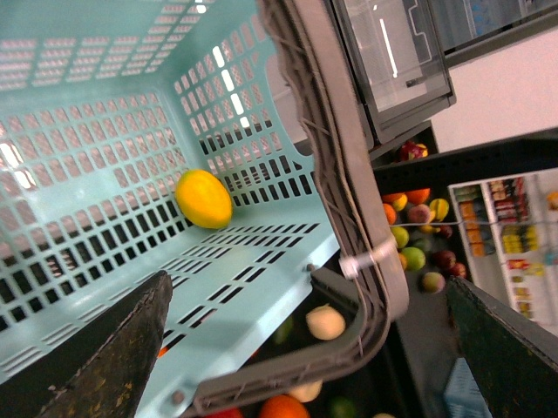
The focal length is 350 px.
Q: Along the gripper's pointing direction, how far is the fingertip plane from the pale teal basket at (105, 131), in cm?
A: approximately 28.4 centimetres
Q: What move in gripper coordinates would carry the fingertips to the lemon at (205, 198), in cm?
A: left 9.1 centimetres / down 11.2 centimetres / forward 27.0 centimetres
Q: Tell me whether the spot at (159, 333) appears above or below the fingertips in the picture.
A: below
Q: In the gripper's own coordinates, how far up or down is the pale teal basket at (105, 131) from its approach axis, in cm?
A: down 3.8 centimetres
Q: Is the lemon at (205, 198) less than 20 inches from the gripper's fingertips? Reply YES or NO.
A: YES
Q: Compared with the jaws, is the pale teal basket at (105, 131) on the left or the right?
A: left
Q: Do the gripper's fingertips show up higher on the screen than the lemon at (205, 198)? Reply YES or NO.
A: NO
